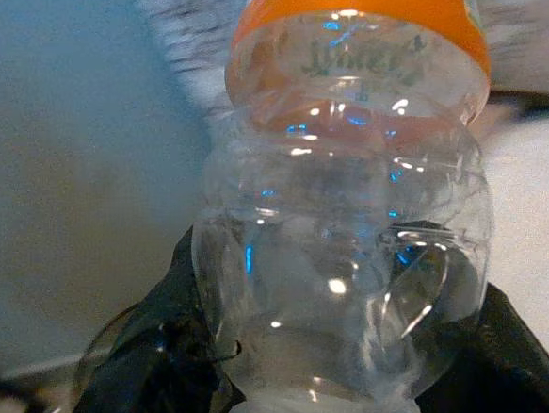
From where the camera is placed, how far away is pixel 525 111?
309mm

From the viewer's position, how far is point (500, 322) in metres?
0.065

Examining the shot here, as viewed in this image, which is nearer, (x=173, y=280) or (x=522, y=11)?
(x=173, y=280)

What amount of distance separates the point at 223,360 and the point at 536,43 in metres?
0.325

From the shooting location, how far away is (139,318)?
0.207 ft

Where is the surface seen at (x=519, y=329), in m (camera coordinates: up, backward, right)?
(-0.021, -0.064, 0.041)

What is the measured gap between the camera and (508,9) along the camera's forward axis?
267 millimetres

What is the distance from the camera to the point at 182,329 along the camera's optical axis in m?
0.062

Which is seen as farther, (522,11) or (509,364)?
(522,11)

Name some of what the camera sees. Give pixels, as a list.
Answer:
- bottle (349,215)

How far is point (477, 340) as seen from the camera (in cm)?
6.2

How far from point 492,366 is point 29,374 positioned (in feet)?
3.670

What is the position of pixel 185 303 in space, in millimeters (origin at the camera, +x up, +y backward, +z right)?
(-16, -64, -15)

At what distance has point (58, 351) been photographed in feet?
2.921

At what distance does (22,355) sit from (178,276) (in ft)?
3.417

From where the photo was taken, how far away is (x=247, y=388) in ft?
0.224

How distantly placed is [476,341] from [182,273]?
0.051m
